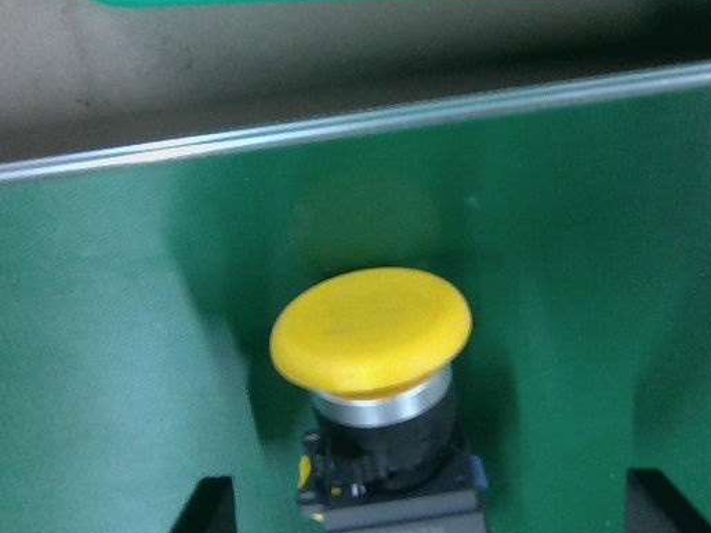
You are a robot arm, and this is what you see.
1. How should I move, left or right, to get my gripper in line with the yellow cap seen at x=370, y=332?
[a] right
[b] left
b
